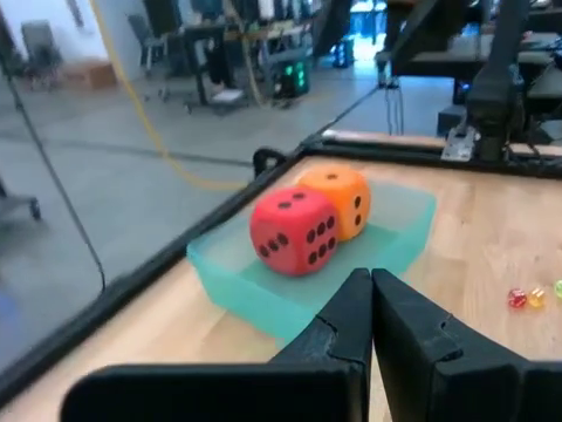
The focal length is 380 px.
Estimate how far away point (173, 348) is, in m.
0.367
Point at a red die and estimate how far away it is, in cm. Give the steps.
Pixel: (293, 217)
Endpoints: (249, 231), (337, 231)
Span in the image = 337 - 249 = 88 px
Actual span ≈ 10.3 cm
Distance = focal length × actual span / span in the image = 380 × 10.3 / 88 = 44.5 cm
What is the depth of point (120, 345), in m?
0.372
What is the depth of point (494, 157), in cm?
68.8
